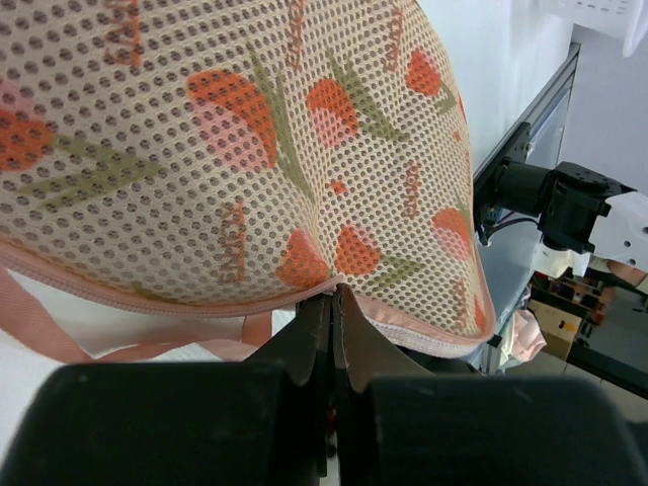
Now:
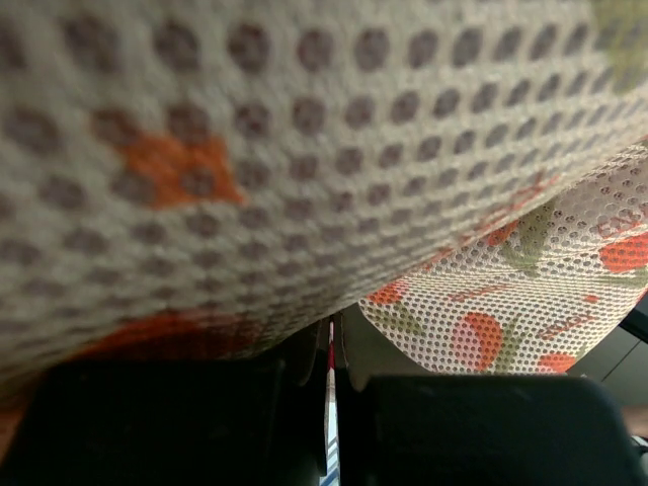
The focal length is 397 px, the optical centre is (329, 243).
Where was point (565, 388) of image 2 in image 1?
on the gripper
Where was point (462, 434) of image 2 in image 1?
on the gripper
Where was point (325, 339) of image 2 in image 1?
on the gripper
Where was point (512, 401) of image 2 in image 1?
on the gripper
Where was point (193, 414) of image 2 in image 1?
on the gripper
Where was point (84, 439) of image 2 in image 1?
on the gripper
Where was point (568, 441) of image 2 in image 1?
on the gripper
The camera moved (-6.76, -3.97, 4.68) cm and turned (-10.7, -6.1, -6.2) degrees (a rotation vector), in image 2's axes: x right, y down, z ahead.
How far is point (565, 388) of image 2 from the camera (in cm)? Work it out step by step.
Same point in image 1: it moves with the camera, so can't triangulate
Depth ≈ 3.3 cm
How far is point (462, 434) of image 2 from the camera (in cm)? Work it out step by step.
Same point in image 1: it moves with the camera, so can't triangulate
Depth ≈ 3.1 cm
